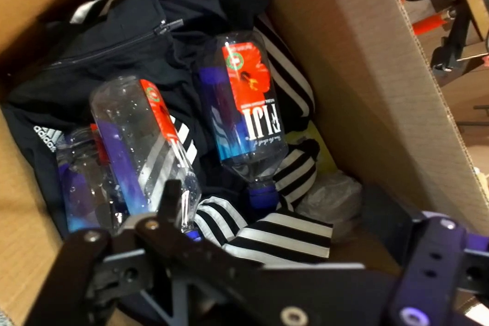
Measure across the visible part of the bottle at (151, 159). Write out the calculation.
Real span ≈ 6.6 cm
Edges: (115, 175), (183, 147)
Apparent span = √((183 - 115)² + (175 - 147)²) = 74 px
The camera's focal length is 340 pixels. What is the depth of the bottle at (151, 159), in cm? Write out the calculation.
Distance = focal length · real span / apparent span = 340 · 6.6 / 74 = 30.3 cm
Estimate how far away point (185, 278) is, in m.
0.091
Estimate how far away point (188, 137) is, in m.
0.372
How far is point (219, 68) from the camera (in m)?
0.326
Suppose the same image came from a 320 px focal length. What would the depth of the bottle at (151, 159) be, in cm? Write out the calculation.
Distance = focal length · real span / apparent span = 320 · 6.6 / 74 = 28.5 cm
